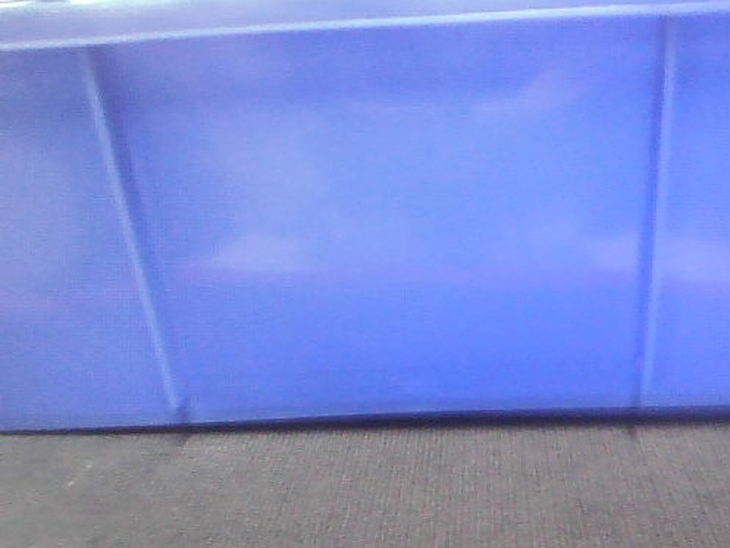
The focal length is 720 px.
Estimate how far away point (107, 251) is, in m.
0.281
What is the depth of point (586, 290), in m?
0.279
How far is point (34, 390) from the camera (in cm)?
30.6
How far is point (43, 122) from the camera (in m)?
0.259
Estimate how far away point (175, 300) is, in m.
0.287
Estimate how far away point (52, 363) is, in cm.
30.2
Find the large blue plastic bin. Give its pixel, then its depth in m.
(630, 184), 0.261 m
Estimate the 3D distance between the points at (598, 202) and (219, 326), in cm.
15.7
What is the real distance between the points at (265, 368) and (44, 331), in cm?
9.1
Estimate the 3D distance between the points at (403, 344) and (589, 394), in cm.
8.0
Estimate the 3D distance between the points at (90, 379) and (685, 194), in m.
0.252
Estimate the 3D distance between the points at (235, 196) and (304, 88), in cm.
4.8
